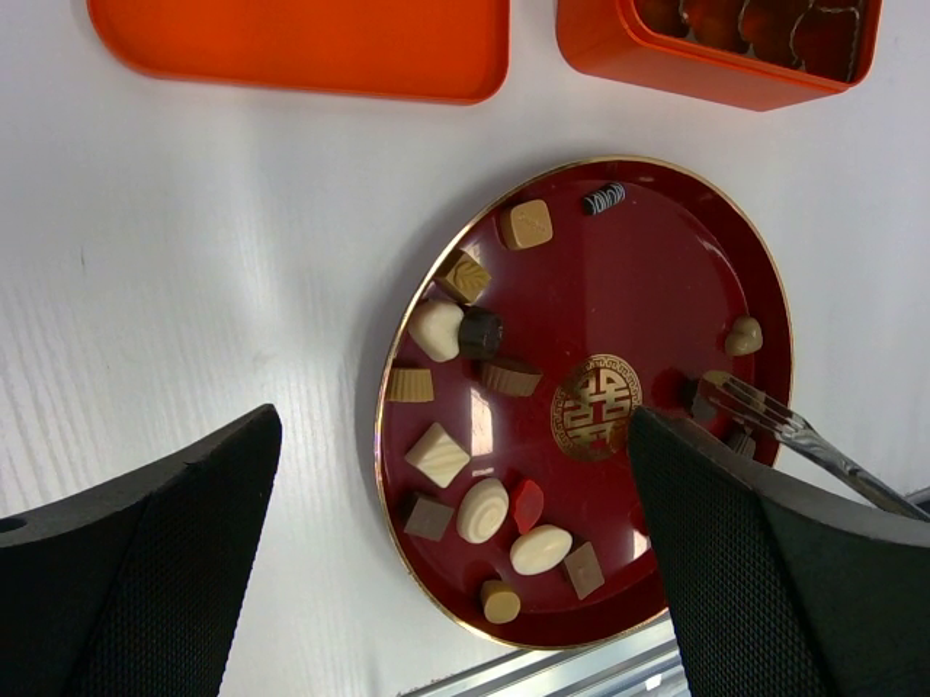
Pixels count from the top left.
Prompt: Once the photo is flipped top to bottom, which side of the frame holds the dark red round plate @ (683, 278), right or left?
Response: Right

Prompt: Does the left half of the photo contain less or more of the dark red round plate @ (683, 278) than the right half?
Response: Less

